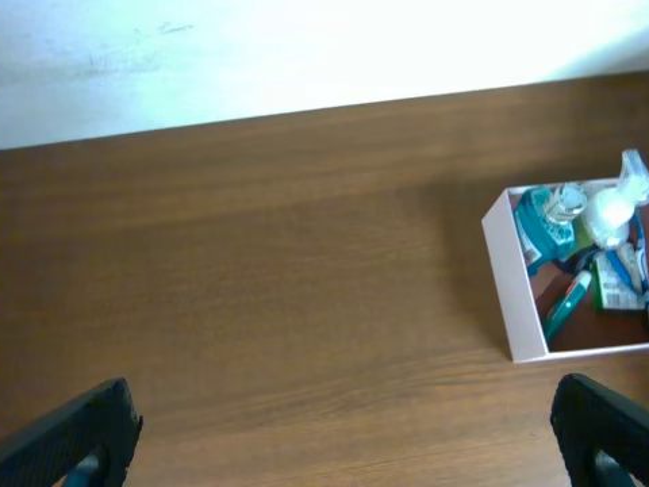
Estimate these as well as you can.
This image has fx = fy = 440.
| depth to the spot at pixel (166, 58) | 541 mm |
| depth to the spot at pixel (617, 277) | 519 mm |
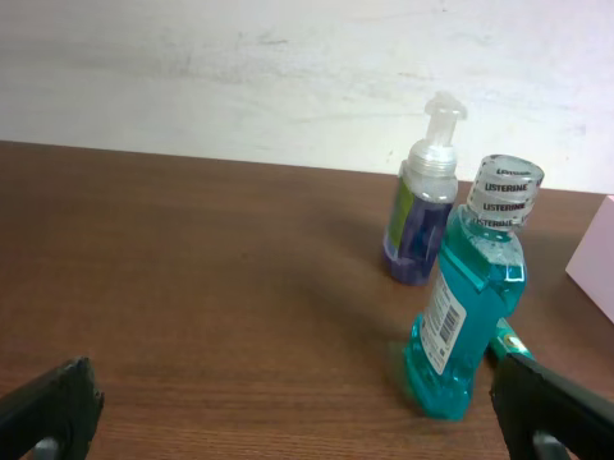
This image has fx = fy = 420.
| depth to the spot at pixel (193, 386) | 286 mm |
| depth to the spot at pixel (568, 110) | 586 mm |
